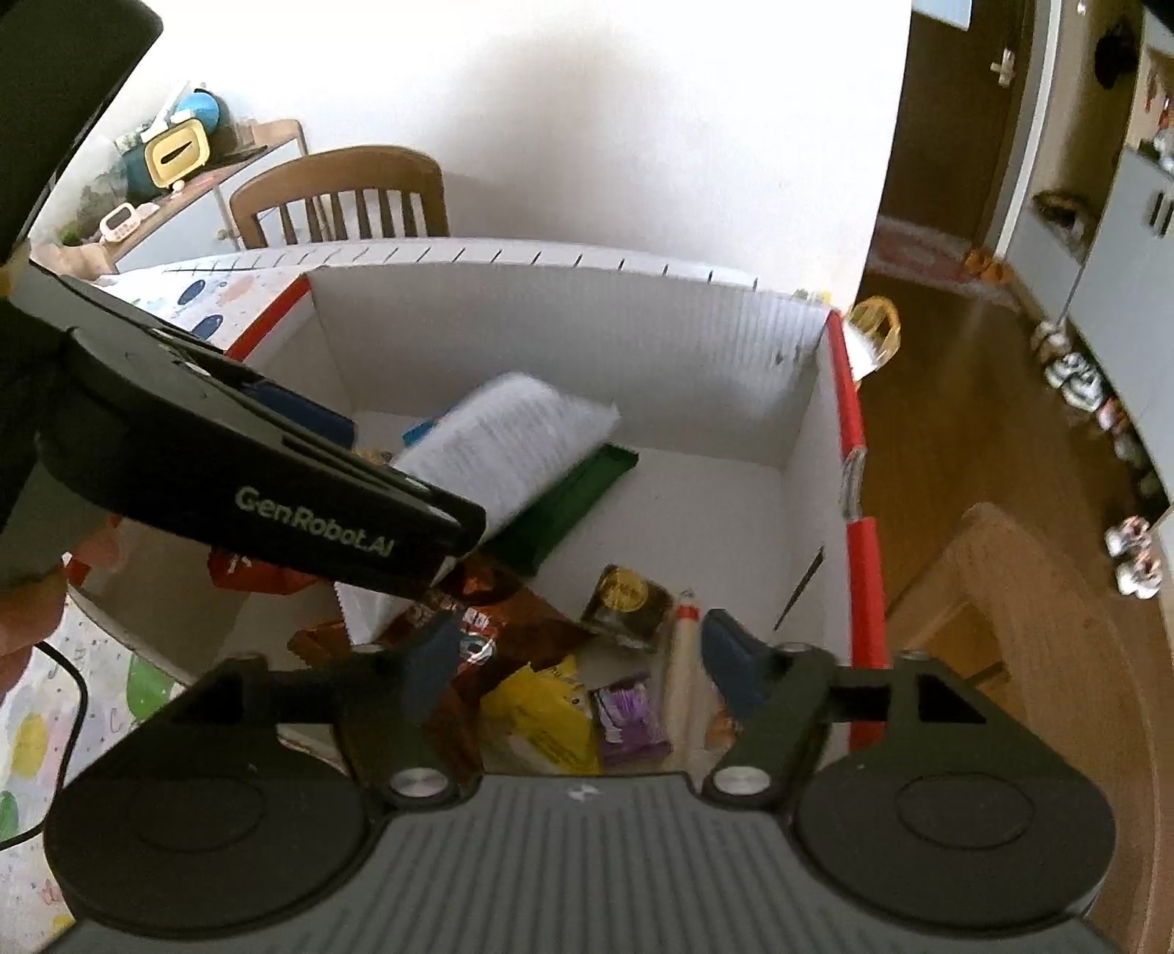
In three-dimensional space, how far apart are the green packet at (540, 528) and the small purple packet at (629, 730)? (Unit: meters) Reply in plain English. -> Taking depth into account, the green packet at (540, 528) and the small purple packet at (629, 730) are 0.104 meters apart.
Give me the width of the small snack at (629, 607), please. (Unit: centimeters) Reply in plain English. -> In reality, the small snack at (629, 607) is 3.3 centimeters wide.
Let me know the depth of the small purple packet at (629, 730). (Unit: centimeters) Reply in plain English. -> From the lens, the small purple packet at (629, 730) is about 19.5 centimeters away.
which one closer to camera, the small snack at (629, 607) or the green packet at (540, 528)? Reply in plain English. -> Looking at the small snack at (629, 607) and the green packet at (540, 528), the camera sits closer to the small snack.
